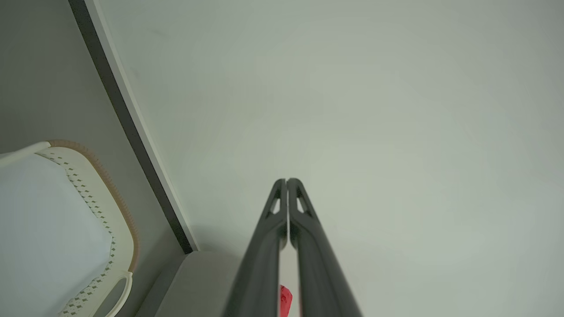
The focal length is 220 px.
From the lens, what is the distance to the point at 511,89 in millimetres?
483

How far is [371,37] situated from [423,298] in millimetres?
1099

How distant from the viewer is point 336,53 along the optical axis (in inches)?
18.85

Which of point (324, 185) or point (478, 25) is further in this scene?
point (324, 185)

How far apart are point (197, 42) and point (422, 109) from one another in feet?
1.847

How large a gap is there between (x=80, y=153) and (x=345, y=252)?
0.822m

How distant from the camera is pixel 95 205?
0.410 metres

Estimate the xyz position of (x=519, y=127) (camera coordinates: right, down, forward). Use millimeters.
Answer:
(611, -105, 525)

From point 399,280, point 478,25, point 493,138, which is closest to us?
point 478,25

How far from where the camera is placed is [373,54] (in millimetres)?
474

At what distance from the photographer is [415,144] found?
578 mm

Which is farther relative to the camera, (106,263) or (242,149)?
(242,149)

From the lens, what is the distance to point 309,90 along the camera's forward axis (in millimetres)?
524

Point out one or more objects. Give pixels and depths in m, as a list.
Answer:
- basket (125, 220): 0.429 m

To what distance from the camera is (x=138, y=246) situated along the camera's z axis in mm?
446

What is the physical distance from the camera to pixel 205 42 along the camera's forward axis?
482mm

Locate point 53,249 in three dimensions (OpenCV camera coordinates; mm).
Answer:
(-399, 143, 350)

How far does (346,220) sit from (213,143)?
0.504 meters
